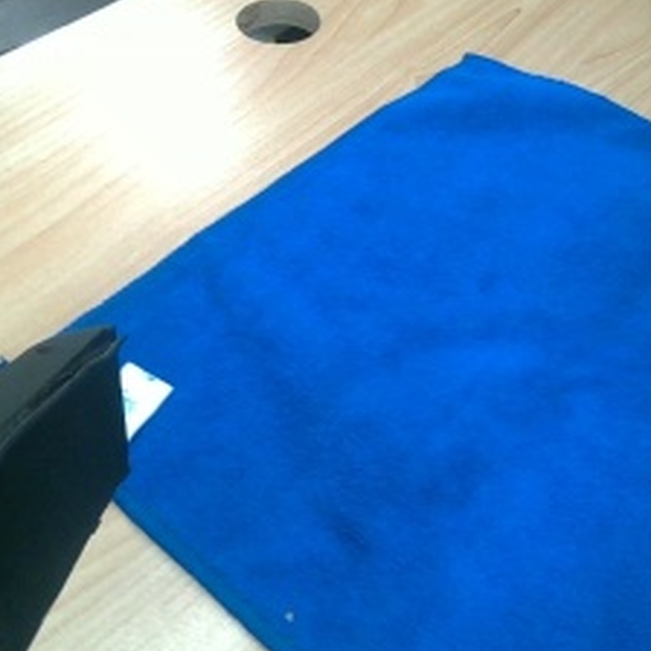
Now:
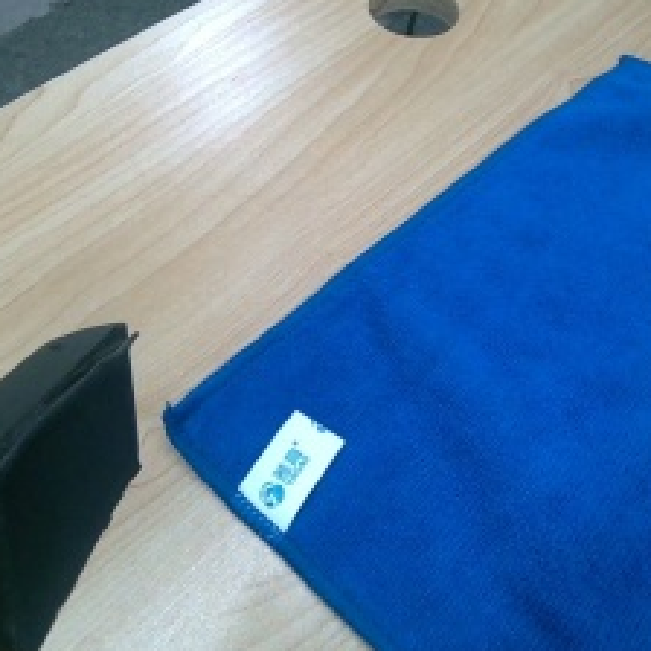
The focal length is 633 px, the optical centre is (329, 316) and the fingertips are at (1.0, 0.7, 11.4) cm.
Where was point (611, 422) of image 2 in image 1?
[425, 361]
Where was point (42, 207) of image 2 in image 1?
out of view
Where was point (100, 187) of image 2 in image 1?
out of view
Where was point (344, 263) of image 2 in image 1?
[189, 235]
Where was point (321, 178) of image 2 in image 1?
[176, 166]
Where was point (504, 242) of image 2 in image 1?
[340, 213]
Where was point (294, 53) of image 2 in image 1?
[164, 61]
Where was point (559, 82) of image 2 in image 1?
[406, 78]
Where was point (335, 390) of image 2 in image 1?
[169, 345]
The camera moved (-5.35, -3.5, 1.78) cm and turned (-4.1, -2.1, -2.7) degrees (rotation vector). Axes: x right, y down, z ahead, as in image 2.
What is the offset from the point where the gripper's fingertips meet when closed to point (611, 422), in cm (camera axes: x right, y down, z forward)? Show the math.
Same point in image 1: (425, 361)
Lens distortion: small
Without the rotation = (425, 361) rotated by (4.1, 2.1, 2.7) degrees = (447, 321)
Disparity in x = 447 − 611 = -164 px
Pixels from centre = 447 − 329 = 118 px
Depth = (focal length × move right − pixels from centre × move ahead) / disparity = (633 × (-5.35) − 118 × 1.78) / (-164) = (-3386.55 − 210.04) / (-164) = -3596.59 / (-164) = 21.9 cm
Right of the camera = (x − centre x) × depth / focal length = (611 − 329) × 21.9 / 633 = 9.8 cm
Down from the camera = (y − centre y) × depth / focal length = (422 − 316) × 21.9 / 633 = 3.7 cm
From the fingertips = (right, down, depth) − fingertips = (9.8, 3.7, 21.9) − (1.0, 0.7, 11.4) = (8.8, 3.0, 10.5) cm
Is that point where the fingertips would close? no
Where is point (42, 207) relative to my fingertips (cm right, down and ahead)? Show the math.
Same point in image 1: out of view, so can't triangulate
Estimated depth ≈ 26.3 cm
Right of the camera = (x − centre x) × depth / focal length = (42 − 329) × 26.3 / 633 = -11.9 cm
Down from the camera = (y − centre y) × depth / focal length = (207 − 316) × 26.3 / 633 = -4.5 cm
From the fingertips = (right, down, depth) − fingertips = (-11.9, -4.5, 26.3) − (1.0, 0.7, 11.4) = (-12.9, -5.2, 14.9) cm
Is that point where the fingertips would close? no
